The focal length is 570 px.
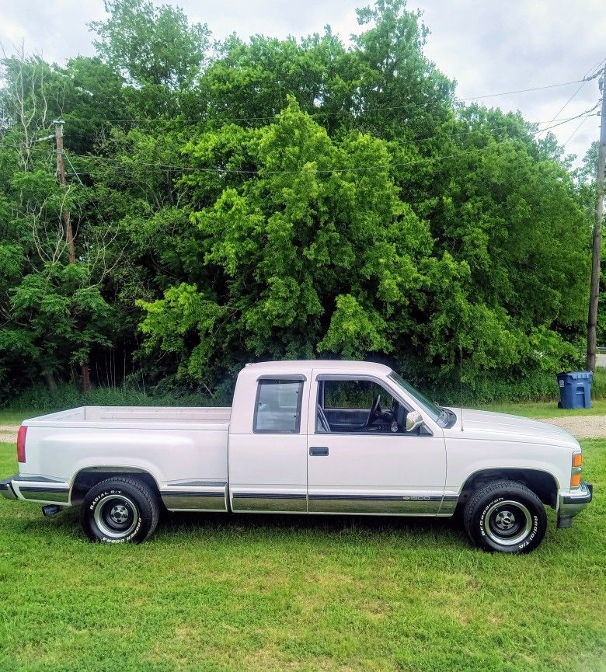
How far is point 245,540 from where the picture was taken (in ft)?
18.9

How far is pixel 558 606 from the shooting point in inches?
172

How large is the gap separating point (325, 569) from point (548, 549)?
2.19 m

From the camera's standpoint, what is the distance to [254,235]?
56.0 feet

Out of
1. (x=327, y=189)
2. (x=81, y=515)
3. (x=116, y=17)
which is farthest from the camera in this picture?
(x=116, y=17)

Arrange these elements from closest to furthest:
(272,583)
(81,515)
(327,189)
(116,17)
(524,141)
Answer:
(272,583), (81,515), (327,189), (524,141), (116,17)

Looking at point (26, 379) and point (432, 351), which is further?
point (26, 379)

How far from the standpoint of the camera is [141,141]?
2142cm

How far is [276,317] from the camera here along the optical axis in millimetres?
16859

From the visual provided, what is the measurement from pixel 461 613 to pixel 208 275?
1783 cm

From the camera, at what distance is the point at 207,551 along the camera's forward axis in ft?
17.8

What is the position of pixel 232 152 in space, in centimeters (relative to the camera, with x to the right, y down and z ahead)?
(-250, -651, 2031)

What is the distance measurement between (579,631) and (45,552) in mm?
4658

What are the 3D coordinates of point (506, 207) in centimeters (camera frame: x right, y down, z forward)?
(651, -409, 1825)

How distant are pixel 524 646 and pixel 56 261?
63.3 feet

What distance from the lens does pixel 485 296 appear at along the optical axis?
61.6 ft

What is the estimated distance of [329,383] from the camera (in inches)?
238

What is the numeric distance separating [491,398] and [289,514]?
14632 millimetres

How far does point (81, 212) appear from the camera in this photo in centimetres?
2120

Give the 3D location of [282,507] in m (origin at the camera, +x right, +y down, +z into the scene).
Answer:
(-0.20, 1.66, 5.54)

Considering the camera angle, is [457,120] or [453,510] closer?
[453,510]

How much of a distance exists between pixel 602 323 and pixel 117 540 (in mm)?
27801

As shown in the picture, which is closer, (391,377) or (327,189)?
(391,377)
